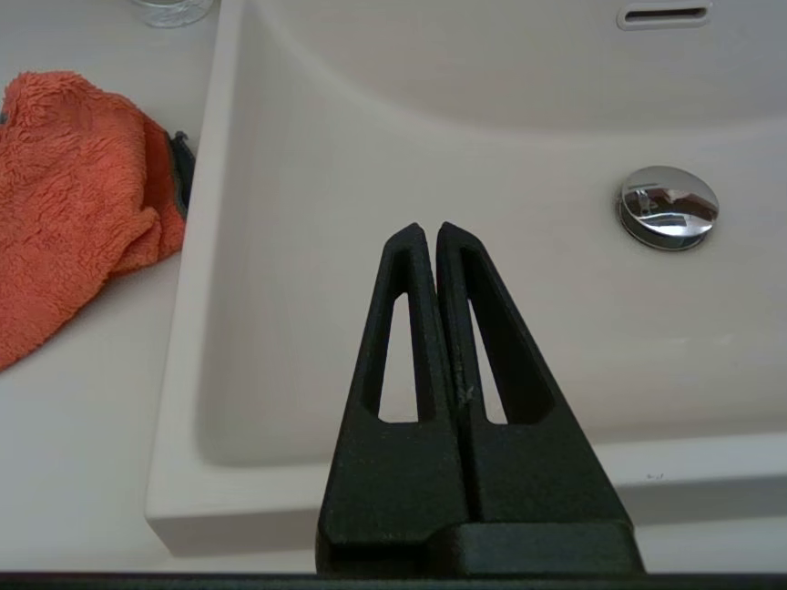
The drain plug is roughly 6.6 centimetres across.
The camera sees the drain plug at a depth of 41.9 centimetres.
